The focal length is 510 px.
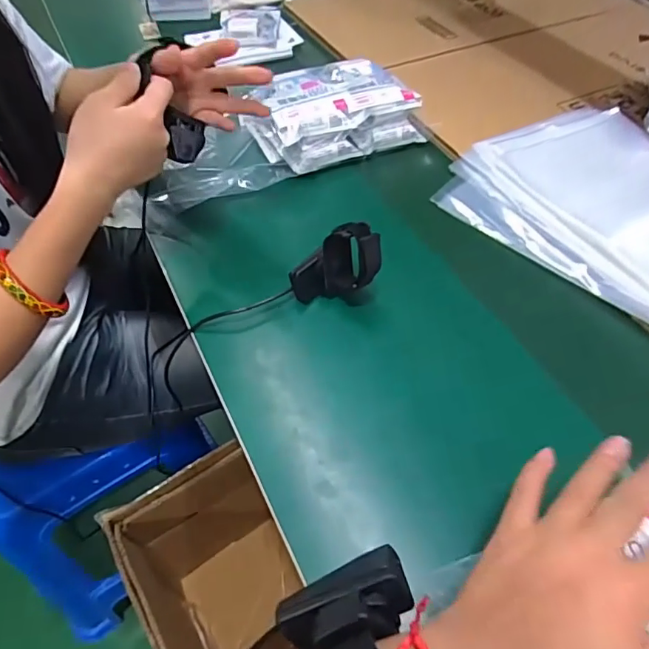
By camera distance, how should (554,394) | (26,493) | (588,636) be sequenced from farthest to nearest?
(26,493) → (554,394) → (588,636)

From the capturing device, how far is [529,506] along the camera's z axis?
11.34 inches

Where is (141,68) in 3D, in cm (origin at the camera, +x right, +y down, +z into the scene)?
(-15.5, -21.7, 43.3)

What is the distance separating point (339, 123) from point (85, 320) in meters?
0.40

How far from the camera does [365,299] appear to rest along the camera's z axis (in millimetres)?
494

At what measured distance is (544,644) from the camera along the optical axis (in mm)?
225

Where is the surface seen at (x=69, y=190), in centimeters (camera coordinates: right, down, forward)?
(-20.4, -10.7, 40.9)

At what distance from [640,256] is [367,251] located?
0.882 feet

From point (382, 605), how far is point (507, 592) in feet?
0.20

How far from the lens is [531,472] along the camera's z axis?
30.4cm

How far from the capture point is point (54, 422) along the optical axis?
62.2 cm

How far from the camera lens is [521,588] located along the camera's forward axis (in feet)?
0.79

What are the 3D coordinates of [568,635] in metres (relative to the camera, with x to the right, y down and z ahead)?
(0.107, 0.137, 0.225)

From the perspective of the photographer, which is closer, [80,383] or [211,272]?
[211,272]

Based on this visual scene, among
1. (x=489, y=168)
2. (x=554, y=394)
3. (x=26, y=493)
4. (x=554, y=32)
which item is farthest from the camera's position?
(x=554, y=32)

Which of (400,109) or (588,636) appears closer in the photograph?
(588,636)

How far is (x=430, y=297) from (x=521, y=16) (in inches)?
26.13

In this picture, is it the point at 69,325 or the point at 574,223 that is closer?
the point at 574,223

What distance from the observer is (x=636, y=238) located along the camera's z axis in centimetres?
50.4

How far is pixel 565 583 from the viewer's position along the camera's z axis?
0.768 feet

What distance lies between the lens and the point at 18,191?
1.753ft

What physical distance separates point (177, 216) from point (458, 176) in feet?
1.08

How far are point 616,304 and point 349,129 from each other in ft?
1.14
